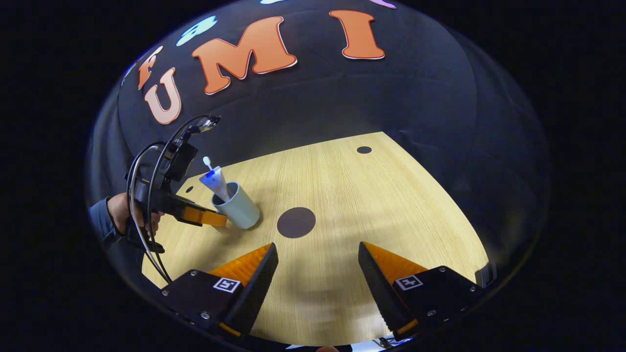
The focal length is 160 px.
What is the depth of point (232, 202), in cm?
28.8
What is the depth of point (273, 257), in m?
0.135
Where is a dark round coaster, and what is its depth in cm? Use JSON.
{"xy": [296, 222], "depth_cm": 35.0}
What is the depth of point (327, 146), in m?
0.599
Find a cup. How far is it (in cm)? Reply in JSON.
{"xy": [240, 209], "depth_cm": 30.7}
